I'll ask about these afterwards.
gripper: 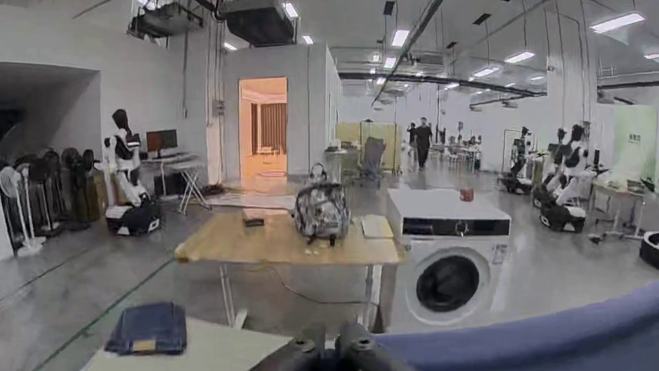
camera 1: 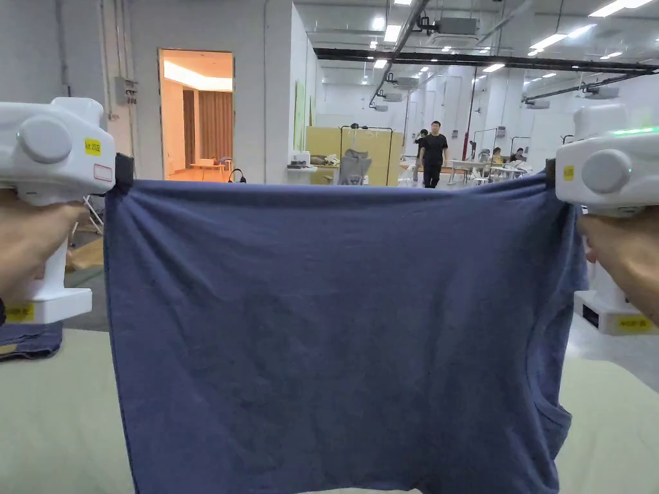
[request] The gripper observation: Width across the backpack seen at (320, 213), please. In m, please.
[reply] About 0.30m.
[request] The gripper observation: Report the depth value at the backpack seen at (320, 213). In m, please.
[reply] About 1.28m.
